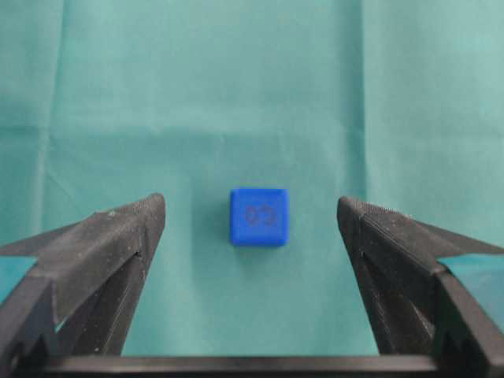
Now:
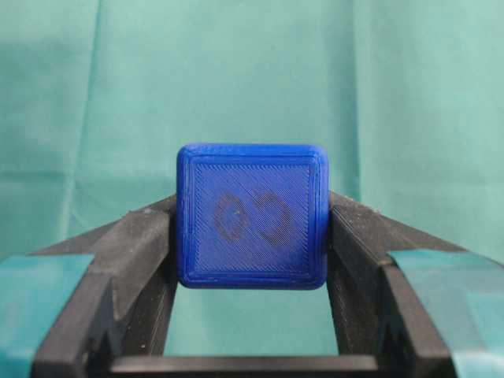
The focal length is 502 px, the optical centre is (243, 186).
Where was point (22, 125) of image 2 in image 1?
out of view
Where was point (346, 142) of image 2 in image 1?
[349, 92]
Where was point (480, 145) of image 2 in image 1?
[497, 95]
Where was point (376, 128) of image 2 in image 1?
[383, 76]
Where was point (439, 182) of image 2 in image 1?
[451, 136]
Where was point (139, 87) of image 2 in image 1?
[119, 30]
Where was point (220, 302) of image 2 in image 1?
[211, 268]
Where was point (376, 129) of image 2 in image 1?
[383, 77]
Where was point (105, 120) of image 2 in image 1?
[82, 68]
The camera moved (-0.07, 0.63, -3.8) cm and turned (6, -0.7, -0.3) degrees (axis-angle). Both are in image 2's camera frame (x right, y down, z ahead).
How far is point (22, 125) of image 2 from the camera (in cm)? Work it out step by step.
Match in image 1: out of view, so can't triangulate
Depth by eye ≈ 43.6 cm
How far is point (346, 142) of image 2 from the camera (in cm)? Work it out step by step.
Match in image 1: (349, 92)
Lens distortion: small
Corrected for the turn = (349, 92) rotated by (-6, 0.7, 0.3) degrees = (354, 146)
Disparity in x = 354 - 346 = 8 px, too small to triangulate
Depth by eye ≈ 43.6 cm
